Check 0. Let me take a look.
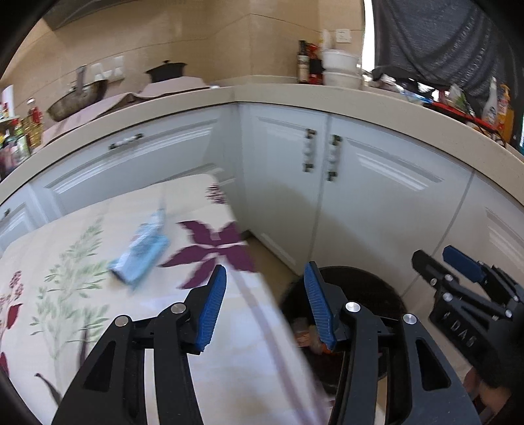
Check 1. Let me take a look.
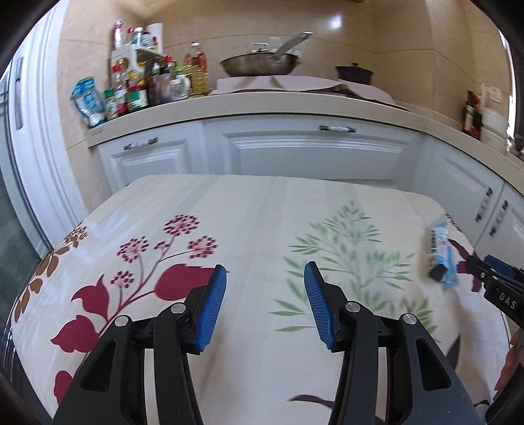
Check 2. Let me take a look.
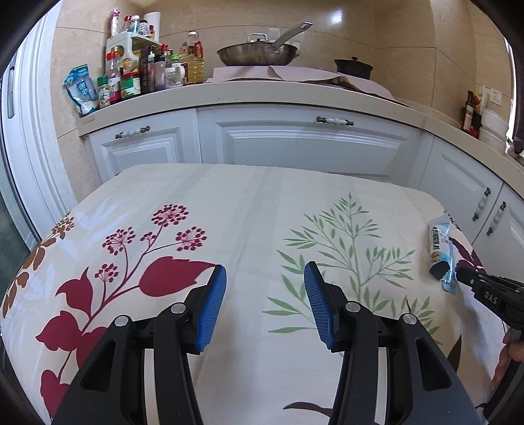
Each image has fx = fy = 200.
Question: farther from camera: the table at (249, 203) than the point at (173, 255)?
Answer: yes

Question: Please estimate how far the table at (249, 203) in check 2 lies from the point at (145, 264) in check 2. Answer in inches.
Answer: 6.6

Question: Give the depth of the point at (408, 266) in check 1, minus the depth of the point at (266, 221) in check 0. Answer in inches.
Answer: -25.7

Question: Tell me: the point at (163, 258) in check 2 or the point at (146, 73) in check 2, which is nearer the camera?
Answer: point at (163, 258) in check 2

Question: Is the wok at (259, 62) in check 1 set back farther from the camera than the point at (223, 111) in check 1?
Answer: yes

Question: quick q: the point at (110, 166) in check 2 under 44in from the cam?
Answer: yes

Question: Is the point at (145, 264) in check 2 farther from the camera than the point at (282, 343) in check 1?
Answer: yes

